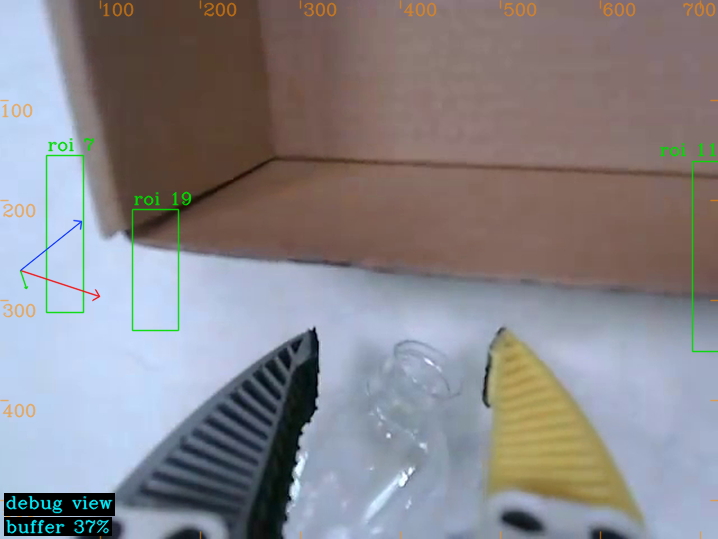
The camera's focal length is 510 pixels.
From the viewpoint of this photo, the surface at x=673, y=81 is 10.3 cm away.
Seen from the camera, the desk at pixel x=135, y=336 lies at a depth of 15.7 cm.
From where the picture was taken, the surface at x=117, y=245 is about 14.6 cm away.
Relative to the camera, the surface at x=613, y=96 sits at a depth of 10.6 cm.
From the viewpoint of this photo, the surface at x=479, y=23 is 10.5 cm away.
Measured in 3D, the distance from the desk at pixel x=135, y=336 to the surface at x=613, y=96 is 14.4 cm.
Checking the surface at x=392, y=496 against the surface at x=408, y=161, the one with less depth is the surface at x=408, y=161.
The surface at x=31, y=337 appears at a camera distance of 16.4 cm.
